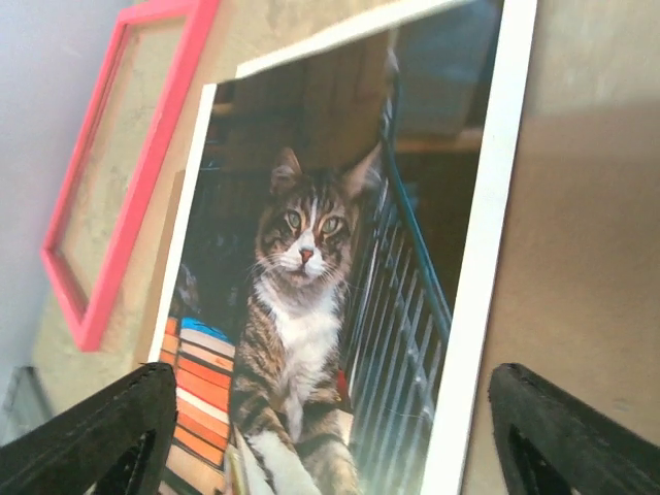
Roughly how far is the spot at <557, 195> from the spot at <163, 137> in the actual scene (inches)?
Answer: 16.1
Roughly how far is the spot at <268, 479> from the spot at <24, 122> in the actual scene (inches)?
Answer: 27.7
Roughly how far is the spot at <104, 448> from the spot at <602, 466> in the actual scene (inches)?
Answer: 3.3
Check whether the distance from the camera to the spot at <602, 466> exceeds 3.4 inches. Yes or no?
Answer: no
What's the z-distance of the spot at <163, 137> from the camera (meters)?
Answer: 0.447
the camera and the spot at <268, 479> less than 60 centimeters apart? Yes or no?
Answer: yes
